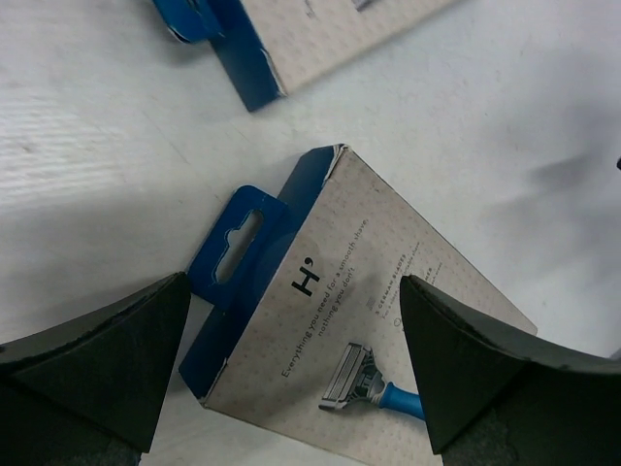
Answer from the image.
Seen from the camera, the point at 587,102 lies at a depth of 331 mm.
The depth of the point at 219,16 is 139 mm.
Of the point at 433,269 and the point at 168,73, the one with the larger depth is the point at 433,269.
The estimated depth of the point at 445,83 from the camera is 234 mm.
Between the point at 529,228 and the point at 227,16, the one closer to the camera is the point at 227,16.
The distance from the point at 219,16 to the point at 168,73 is 30 mm.
